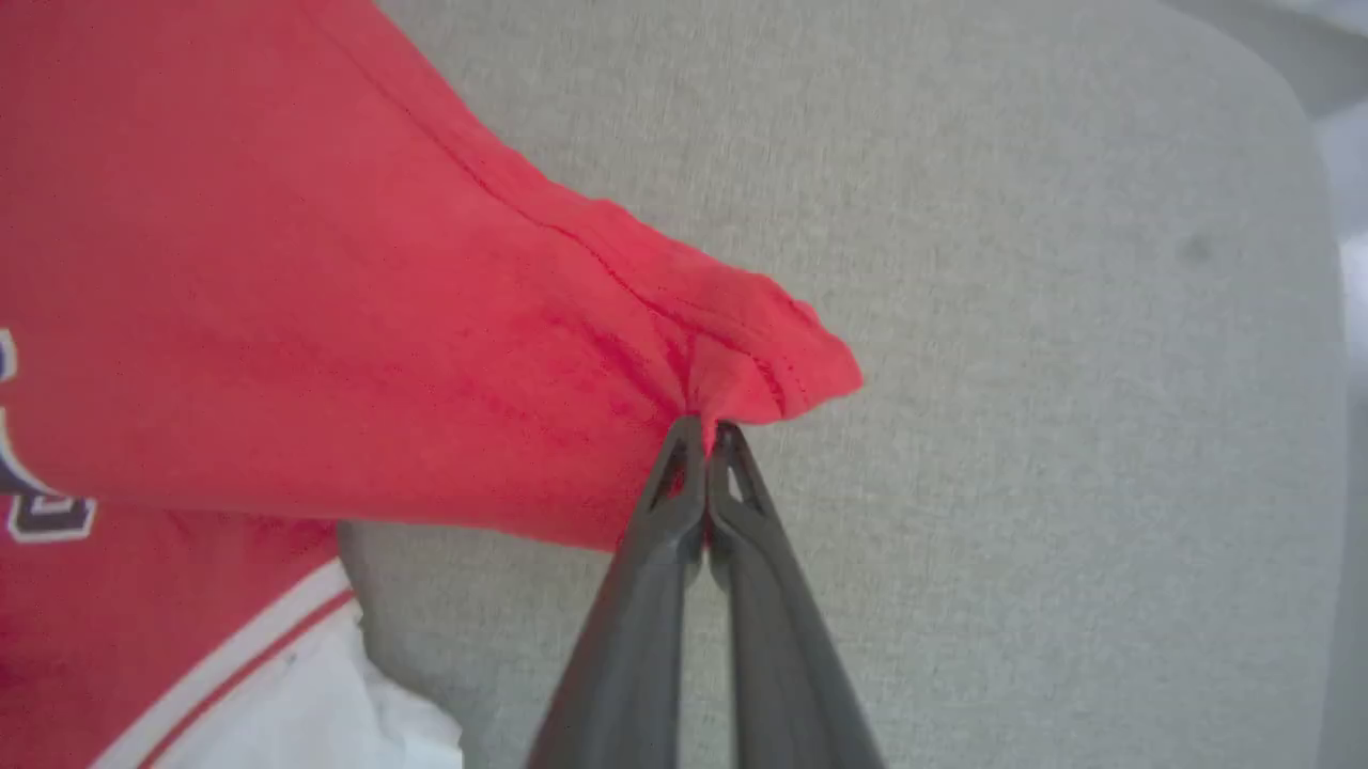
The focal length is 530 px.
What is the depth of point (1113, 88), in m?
0.234
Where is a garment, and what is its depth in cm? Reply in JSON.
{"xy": [344, 327], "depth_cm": 15.5}
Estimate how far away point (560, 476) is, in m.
0.157
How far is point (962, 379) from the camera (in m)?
0.194
